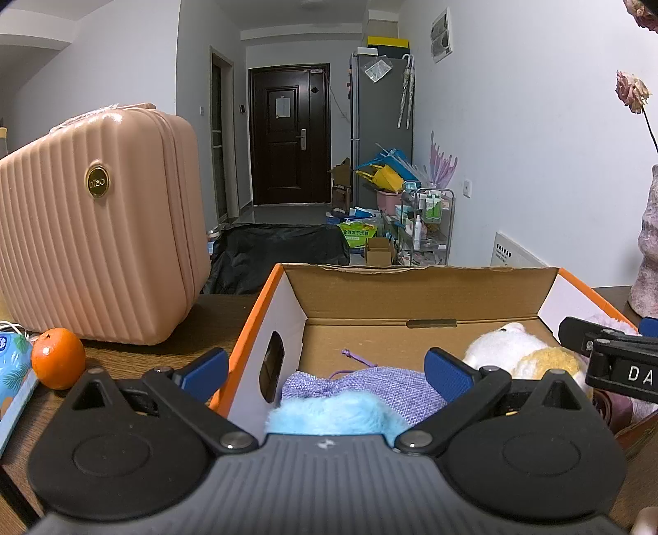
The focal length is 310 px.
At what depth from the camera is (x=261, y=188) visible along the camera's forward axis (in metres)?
4.485

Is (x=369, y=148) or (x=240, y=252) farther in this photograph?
(x=369, y=148)

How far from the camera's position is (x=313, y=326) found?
1.061 ft

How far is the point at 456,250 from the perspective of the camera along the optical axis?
173.7 centimetres

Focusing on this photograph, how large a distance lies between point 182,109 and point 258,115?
6.946 ft

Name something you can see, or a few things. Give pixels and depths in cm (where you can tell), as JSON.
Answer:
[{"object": "light blue plush", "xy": [329, 416], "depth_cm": 12.2}, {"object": "pink ribbed suitcase", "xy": [99, 231], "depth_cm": 21.1}, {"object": "blue packet", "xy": [12, 358]}, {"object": "purple woven pouch", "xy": [370, 385]}]

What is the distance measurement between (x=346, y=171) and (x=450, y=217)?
7.688 feet

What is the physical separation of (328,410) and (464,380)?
59mm

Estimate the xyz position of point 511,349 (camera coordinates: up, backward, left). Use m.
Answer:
(-0.053, -0.186, -0.130)

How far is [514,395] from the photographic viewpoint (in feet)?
0.269

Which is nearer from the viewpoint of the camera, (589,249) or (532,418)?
(532,418)

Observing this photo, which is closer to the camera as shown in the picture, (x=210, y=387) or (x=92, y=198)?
(x=210, y=387)

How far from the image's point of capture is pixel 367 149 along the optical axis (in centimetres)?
259.7

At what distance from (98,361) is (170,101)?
2485mm

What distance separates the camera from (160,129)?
224 mm

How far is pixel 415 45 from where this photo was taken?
206.2cm

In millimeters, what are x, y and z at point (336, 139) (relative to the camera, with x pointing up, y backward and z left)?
(1984, -4203, -127)

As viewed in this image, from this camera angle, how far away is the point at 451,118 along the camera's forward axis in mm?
1644
